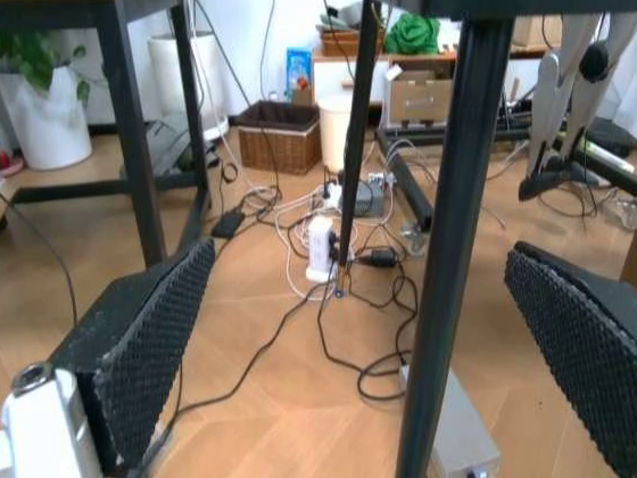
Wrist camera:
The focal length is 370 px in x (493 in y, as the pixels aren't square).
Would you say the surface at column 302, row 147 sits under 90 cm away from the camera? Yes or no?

no

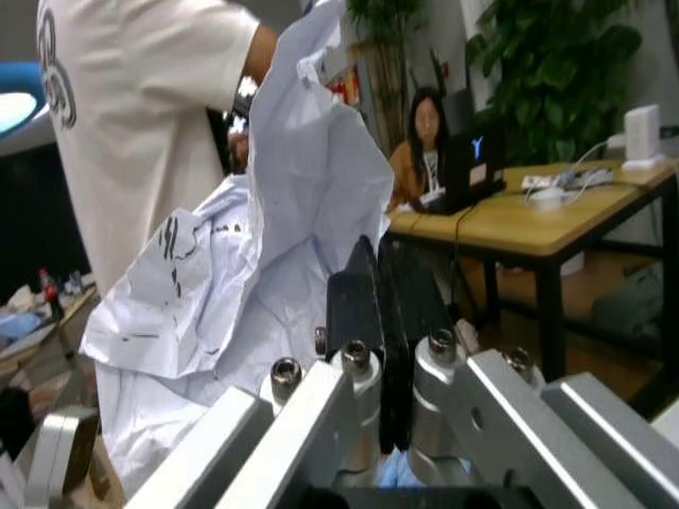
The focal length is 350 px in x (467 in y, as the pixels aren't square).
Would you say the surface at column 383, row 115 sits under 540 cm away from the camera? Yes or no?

yes

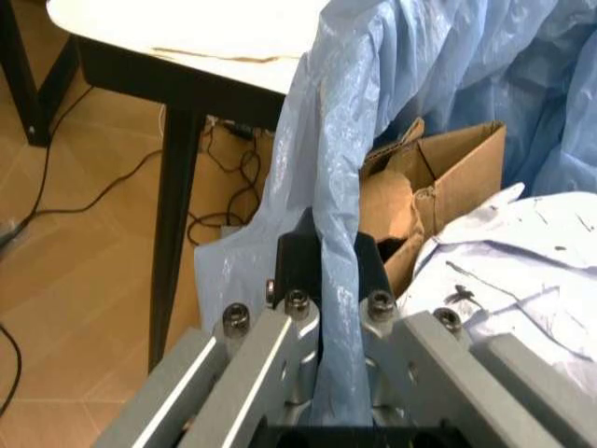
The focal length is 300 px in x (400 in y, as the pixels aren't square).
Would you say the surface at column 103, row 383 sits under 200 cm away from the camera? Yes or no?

yes

